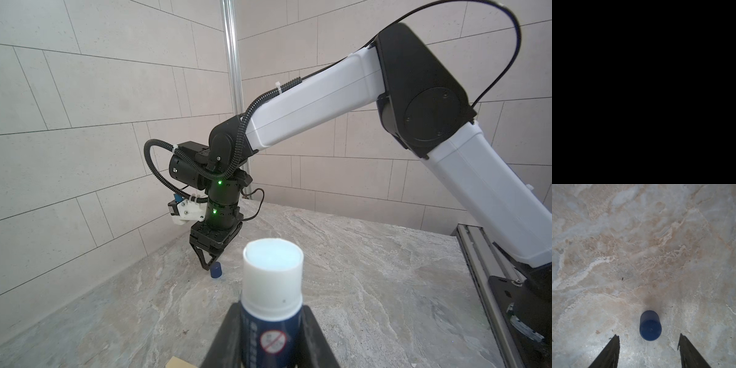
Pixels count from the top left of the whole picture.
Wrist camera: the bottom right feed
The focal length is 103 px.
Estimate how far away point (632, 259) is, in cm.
13.2
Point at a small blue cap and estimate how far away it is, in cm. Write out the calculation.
Location: (650, 326)
Edge pixels: (639, 325), (661, 325)
Size in pixels = 661 - 639 = 22 px
True size ≈ 2.4 cm
Distance from the camera = focal length · true size / size in pixels = 103 · 2.4 / 22 = 11.2 cm
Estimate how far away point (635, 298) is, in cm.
13.6
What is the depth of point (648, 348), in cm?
14.2
